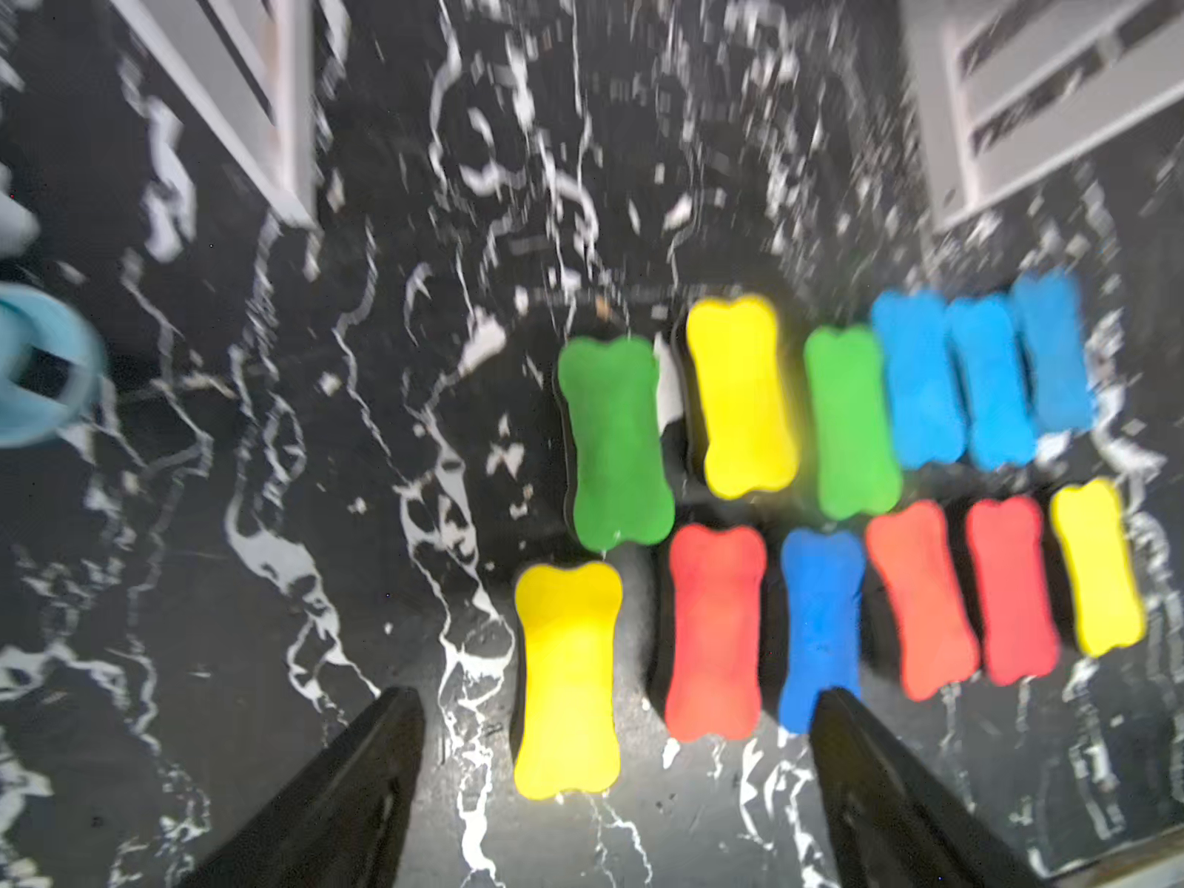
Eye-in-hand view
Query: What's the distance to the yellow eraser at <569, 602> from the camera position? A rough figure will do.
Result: 171 mm
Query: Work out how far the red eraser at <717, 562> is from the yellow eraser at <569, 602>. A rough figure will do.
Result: 56 mm
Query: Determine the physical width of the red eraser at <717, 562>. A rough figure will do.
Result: 32 mm
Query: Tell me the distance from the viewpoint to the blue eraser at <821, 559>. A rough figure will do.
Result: 193 mm
